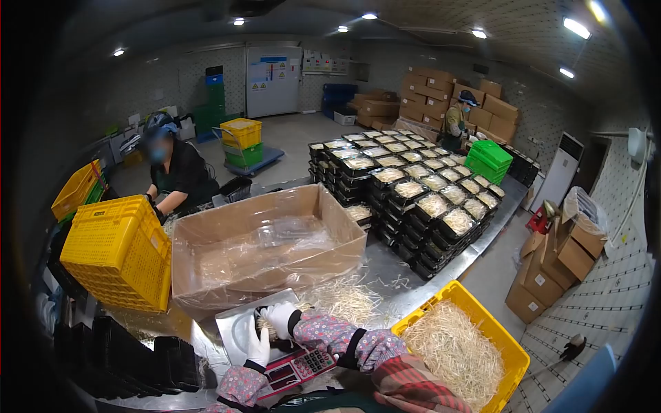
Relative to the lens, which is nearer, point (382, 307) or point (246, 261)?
point (382, 307)

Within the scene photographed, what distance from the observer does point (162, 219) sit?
799 mm

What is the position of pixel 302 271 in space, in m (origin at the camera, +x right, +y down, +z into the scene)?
(-0.125, 0.231, 0.695)

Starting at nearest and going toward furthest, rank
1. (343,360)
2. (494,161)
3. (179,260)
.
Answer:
(343,360) < (179,260) < (494,161)

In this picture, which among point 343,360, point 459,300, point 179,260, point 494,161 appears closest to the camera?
point 343,360

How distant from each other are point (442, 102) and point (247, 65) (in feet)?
16.59

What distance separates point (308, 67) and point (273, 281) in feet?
22.45

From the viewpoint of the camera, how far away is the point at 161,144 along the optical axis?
0.79 metres

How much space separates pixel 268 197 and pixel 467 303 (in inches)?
40.97

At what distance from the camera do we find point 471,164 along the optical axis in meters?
1.67

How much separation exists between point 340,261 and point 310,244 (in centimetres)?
22.7

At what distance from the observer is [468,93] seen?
2093 millimetres

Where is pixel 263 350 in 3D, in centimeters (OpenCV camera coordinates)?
(-18.2, 35.7, 40.1)

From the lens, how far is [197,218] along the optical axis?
78.8cm

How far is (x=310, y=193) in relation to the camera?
1.04 metres

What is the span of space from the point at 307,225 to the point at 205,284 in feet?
1.91

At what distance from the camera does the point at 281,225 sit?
39.78 inches

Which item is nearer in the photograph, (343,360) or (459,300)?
(343,360)

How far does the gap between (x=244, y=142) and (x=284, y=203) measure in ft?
6.33

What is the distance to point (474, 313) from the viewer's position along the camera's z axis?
0.70m

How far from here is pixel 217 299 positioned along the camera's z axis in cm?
53.8

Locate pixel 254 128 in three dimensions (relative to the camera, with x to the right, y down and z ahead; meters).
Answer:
(-1.117, -1.005, 2.517)
